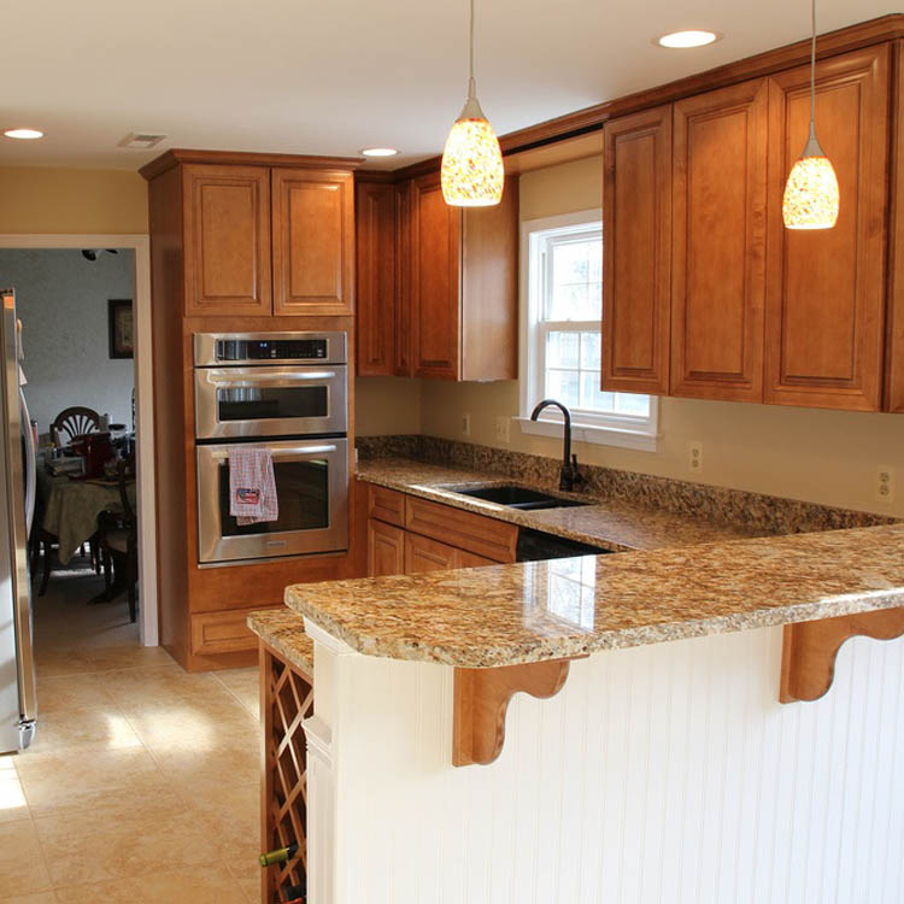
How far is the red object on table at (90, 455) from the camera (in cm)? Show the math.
Edges: (92, 433), (92, 479)
Physical size ≈ 26.9 cm
Size in the image = 479 - 433 = 46 px
Focal length ≈ 1110 px
Distance = focal length * physical size / size in the image = 1110 * 26.9 / 46 = 649.1 cm
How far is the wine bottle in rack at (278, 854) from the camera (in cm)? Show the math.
Edges: (259, 862), (297, 850)
Physical size ≈ 8.5 cm
Size in the image = sqrt((297 - 259)^2 + (862 - 850)^2) = 40 px
Distance = focal length * physical size / size in the image = 1110 * 8.5 / 40 = 235.9 cm
